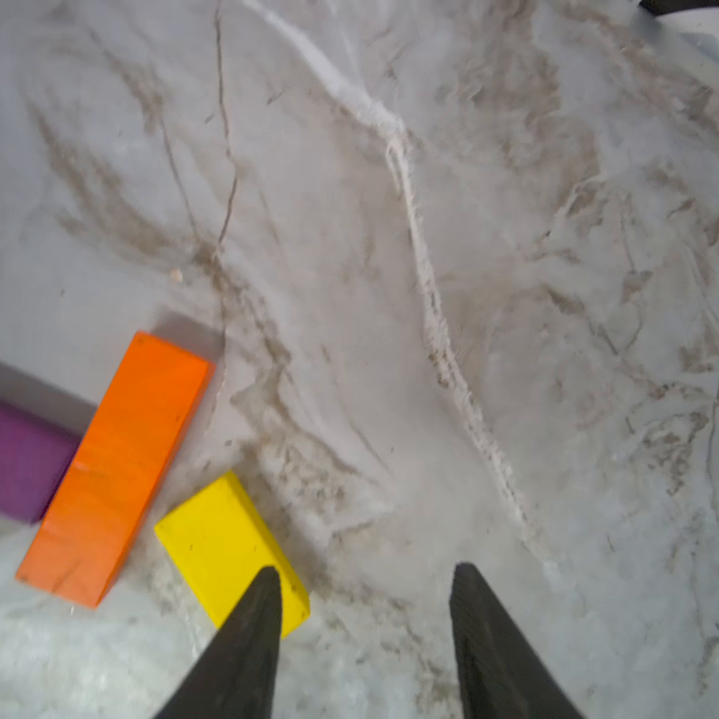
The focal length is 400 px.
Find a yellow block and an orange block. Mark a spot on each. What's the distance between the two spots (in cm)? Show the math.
Yellow block: at (215, 535), depth ≈ 14.9 cm
Orange block: at (75, 558), depth ≈ 14.0 cm
Difference in the image plane ≈ 4.6 cm
Depth difference = 14.9 - 14.0 = 0.9 cm
Distance = √(difference in the image plane² + depth difference²) = √(4.6² + 0.9²) = 4.7 cm
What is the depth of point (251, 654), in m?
0.071
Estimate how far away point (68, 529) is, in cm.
14.0
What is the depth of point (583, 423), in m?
0.197
